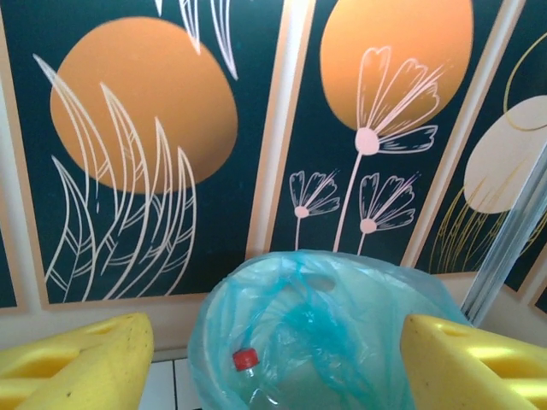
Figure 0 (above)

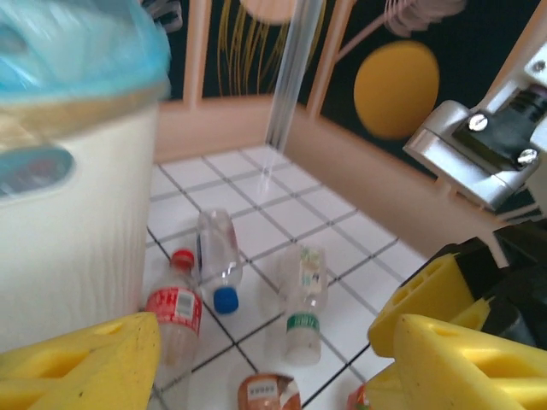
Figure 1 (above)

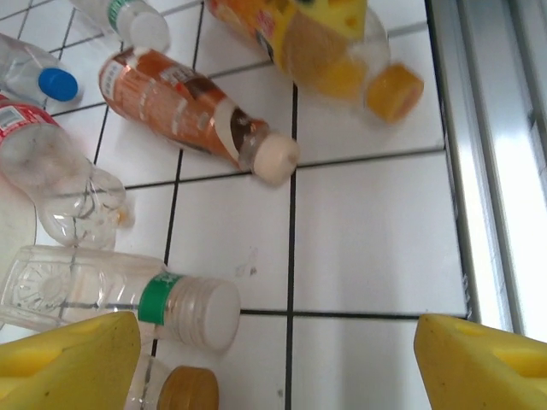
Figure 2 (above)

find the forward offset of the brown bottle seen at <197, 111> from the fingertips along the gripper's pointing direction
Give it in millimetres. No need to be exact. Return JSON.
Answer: {"answer_mm": 165}
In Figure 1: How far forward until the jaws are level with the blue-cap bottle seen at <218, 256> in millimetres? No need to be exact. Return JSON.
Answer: {"answer_mm": 300}
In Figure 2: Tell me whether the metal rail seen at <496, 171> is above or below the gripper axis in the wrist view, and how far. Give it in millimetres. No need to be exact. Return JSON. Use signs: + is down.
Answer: {"down_mm": -5}
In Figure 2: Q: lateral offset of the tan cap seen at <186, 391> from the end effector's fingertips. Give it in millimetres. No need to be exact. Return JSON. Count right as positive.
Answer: {"right_mm": -47}
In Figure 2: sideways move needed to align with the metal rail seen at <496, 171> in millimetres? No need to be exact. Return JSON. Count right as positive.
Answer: {"right_mm": 127}
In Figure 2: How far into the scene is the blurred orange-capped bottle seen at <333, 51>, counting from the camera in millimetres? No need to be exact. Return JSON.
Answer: {"answer_mm": 201}
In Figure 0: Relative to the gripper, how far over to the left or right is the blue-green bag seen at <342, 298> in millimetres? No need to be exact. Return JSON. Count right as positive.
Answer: {"right_mm": 89}
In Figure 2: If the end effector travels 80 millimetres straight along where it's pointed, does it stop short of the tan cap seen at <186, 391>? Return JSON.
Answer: {"answer": false}
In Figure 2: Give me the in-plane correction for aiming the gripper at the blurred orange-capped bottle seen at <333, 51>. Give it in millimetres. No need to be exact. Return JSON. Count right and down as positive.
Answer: {"right_mm": 35, "down_mm": -66}
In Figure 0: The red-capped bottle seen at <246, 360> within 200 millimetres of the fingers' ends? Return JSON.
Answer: {"answer": false}
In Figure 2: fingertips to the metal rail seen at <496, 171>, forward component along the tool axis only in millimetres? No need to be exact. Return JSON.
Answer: {"answer_mm": 114}
